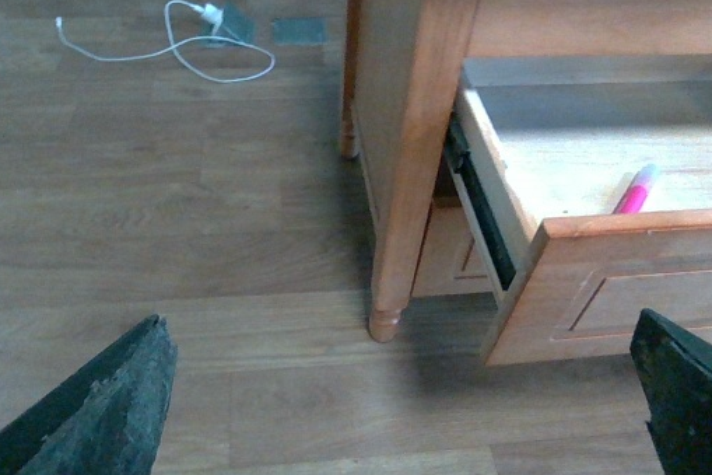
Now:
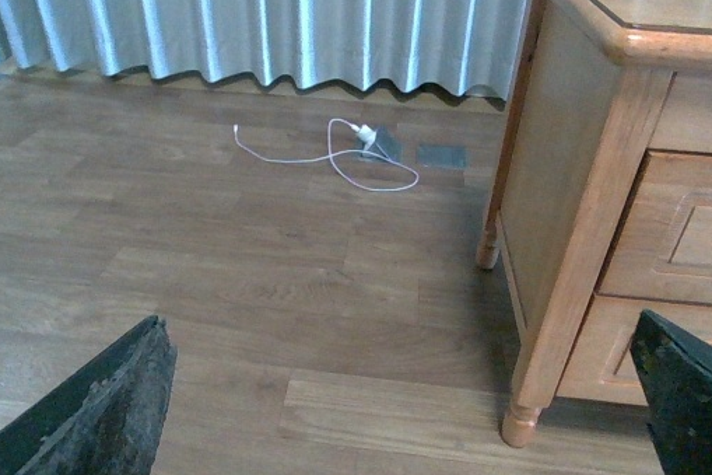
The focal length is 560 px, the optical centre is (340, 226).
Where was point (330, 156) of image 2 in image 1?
[173, 47]
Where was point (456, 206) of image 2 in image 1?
[316, 89]
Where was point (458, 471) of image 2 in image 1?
[330, 376]
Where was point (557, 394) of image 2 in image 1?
[413, 295]
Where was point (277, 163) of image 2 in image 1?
[114, 61]
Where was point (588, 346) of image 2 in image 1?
[434, 252]
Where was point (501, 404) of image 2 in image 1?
[367, 301]
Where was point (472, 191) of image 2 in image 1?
[332, 69]
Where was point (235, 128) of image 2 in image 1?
[59, 21]
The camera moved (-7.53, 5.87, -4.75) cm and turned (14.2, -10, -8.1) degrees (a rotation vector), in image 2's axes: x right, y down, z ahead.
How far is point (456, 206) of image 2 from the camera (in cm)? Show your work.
Same point in image 1: (316, 89)
Lens distortion: small
With the camera's turn undone = (316, 89) rotated by (-14.2, 10, 8.1) degrees = (423, 235)
Shift in x = 423 - 456 = -33 px
Pixels from centre = 423 - 340 = 83 px
Depth = (focal length * move right - pixels from centre * move ahead) / shift = (560 * (-7.53) - 83 * (-4.75)) / (-33) = (-4216.8 - (-394.25)) / (-33) = -3822.55 / (-33) = 115.8 cm
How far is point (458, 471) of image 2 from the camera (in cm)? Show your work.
Same point in image 1: (330, 376)
Lens distortion: small
With the camera's turn undone = (330, 376) rotated by (-14.2, 10, 8.1) degrees = (399, 545)
Shift in y = 545 - 471 = 74 px
Pixels from centre = 545 - 226 = 319 px
Depth = (focal length * move down - pixels from centre * move ahead) / shift = (560 * 5.87 - 319 * (-4.75)) / 74 = (3287.2 - (-1515.25)) / 74 = 4802.45 / 74 = 64.9 cm
